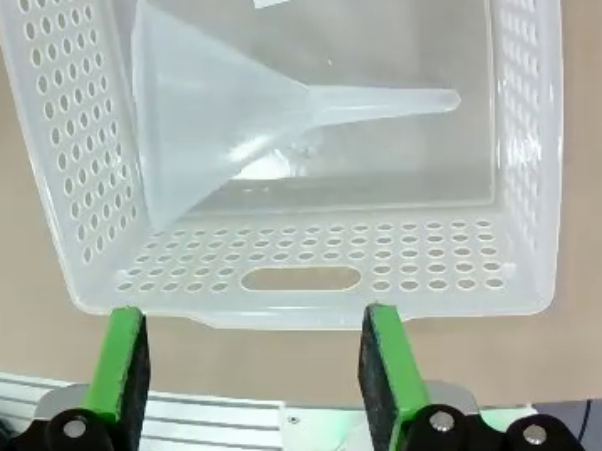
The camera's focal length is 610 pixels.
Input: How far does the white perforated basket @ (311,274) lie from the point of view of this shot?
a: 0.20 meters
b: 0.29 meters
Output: b: 0.29 meters
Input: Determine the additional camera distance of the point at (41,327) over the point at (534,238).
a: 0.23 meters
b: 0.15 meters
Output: b: 0.15 meters
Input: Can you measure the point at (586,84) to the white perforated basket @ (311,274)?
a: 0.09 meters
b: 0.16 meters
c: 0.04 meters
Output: b: 0.16 meters
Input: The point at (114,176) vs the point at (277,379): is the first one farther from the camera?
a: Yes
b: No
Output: b: No
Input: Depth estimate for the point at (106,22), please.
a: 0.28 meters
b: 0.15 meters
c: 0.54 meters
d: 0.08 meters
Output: a: 0.28 meters
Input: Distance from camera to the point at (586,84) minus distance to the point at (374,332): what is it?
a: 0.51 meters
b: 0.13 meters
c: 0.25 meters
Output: b: 0.13 meters
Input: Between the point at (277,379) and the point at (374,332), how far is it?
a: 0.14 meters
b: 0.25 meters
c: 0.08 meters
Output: b: 0.25 meters
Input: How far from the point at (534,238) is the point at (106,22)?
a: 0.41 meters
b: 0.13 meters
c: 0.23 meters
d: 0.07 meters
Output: c: 0.23 meters
